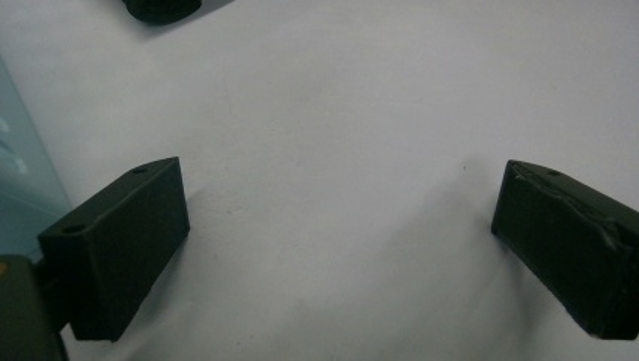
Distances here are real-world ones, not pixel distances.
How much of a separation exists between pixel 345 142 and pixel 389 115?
20 millimetres

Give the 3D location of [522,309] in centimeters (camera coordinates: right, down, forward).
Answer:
(5.6, 3.5, 8.9)

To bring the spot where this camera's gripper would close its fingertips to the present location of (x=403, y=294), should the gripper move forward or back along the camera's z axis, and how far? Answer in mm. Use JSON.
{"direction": "back", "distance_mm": 21}

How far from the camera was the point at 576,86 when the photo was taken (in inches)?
4.88

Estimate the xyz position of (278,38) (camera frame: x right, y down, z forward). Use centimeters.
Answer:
(-1.6, -5.6, 12.9)

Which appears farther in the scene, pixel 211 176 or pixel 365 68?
pixel 365 68

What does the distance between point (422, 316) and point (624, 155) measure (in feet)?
0.30

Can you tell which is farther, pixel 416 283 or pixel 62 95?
pixel 62 95

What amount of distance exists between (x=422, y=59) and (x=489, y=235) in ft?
0.23

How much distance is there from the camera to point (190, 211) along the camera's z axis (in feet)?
0.32

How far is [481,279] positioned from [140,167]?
9.5 cm

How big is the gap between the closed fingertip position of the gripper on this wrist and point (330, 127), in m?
0.02

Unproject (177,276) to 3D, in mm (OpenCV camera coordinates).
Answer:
(-40, 27, 91)

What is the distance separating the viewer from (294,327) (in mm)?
86

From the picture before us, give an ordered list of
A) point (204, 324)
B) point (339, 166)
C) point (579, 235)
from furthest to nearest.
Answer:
1. point (339, 166)
2. point (204, 324)
3. point (579, 235)

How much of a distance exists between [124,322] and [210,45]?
10.3cm

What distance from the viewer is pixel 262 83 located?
119 millimetres

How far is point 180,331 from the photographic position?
85mm

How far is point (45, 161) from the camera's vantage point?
0.10 m

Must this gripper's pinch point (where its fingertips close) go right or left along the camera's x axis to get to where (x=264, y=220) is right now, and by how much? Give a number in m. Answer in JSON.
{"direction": "left", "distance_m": 0.026}

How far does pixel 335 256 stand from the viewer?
0.309 feet

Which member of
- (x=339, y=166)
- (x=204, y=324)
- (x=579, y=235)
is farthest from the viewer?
(x=339, y=166)

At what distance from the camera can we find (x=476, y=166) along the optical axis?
10.8cm

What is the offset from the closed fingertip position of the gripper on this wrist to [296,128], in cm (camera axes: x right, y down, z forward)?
(-1.8, -2.0, 0.0)

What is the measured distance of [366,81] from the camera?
0.398 ft

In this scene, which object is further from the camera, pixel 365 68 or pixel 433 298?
pixel 365 68

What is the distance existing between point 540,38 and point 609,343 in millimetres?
114
